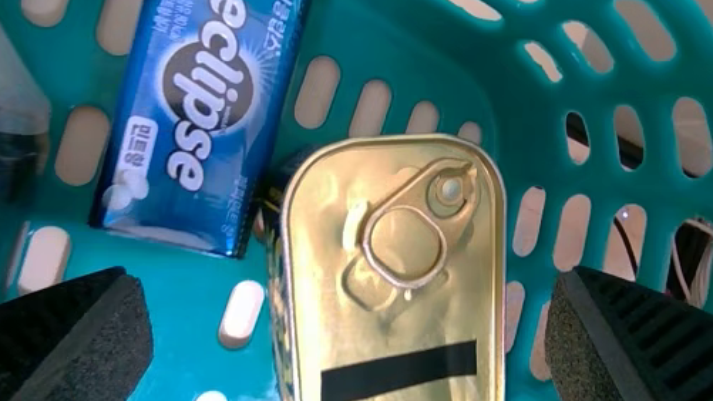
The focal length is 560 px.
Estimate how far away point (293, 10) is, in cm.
13.8
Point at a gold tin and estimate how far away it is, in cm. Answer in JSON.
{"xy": [393, 242], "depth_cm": 13.2}
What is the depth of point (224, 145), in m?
0.136
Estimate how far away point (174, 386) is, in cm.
16.6
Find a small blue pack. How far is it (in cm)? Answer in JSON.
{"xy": [212, 51], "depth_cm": 13.2}
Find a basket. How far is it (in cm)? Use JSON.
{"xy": [494, 50], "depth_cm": 16.3}
